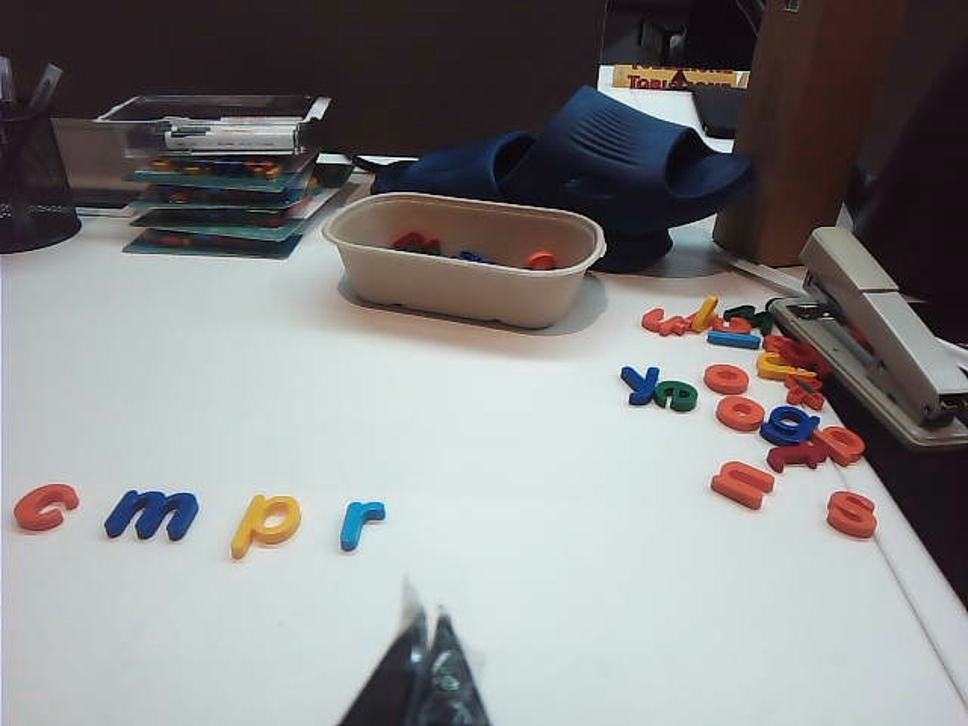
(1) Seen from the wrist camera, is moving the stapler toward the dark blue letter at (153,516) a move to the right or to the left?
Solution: Left.
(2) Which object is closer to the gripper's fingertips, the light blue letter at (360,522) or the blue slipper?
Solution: The light blue letter.
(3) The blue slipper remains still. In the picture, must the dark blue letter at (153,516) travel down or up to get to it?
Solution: Up.
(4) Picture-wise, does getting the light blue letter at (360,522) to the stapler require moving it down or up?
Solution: Up.
